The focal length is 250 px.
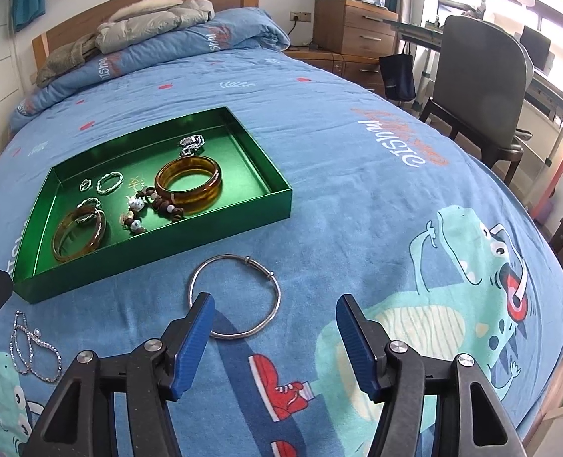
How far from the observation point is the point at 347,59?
132.5 centimetres

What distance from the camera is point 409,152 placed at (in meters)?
0.331

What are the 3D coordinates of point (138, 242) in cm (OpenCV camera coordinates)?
(-11.2, 1.1, 17.0)

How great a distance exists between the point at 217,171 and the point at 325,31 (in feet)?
5.814

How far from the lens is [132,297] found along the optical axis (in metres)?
0.168

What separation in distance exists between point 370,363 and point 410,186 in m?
0.260

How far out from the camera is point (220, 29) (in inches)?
34.72

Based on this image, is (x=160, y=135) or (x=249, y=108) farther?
(x=249, y=108)

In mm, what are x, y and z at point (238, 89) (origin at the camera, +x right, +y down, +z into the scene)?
(-99, -324, 503)

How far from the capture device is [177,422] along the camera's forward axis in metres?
0.114

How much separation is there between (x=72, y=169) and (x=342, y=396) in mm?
433

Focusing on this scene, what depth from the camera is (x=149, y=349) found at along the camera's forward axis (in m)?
0.066

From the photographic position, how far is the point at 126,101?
49.8 cm

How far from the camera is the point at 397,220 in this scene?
0.767ft

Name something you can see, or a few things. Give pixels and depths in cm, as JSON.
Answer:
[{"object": "blue bedspread", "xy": [350, 200], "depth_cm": 25.0}]

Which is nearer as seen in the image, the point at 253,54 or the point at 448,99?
the point at 448,99

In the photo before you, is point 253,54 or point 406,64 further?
point 406,64

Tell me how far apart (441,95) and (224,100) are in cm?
88.4
